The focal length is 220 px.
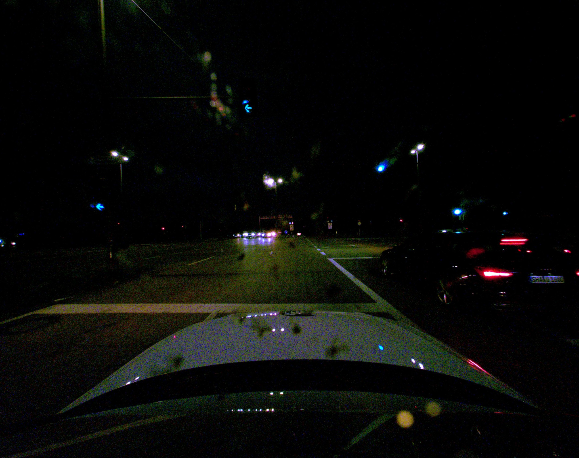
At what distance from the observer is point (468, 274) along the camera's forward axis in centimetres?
362

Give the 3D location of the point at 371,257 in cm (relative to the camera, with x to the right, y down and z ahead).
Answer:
(415, 159, 1156)

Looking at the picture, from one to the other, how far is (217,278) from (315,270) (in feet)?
11.7

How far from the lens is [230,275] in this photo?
25.1 ft

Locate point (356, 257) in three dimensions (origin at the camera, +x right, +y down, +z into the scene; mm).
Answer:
(3423, 1600, 11806)

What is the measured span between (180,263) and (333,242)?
19.1 meters

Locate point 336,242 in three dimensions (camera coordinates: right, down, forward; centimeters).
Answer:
(499, 175, 2530)

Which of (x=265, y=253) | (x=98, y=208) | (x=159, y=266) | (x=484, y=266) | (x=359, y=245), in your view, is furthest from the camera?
(x=359, y=245)

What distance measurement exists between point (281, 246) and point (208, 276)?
1500 cm

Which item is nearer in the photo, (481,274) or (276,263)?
(481,274)

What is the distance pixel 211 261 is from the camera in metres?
11.6

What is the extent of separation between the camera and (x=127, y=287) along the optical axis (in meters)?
6.27

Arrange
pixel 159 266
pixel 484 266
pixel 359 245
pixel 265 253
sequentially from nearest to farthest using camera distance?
pixel 484 266 → pixel 159 266 → pixel 265 253 → pixel 359 245

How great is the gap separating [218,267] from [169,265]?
2884 millimetres

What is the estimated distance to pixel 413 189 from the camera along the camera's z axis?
54512 mm

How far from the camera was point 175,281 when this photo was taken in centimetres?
692

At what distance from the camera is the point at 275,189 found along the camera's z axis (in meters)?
42.3

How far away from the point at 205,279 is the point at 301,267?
3.74 m

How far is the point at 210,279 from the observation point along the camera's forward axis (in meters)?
7.11

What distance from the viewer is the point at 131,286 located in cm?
632

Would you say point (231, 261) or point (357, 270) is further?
point (231, 261)

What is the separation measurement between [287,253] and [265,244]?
10.2 m

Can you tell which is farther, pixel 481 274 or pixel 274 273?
pixel 274 273
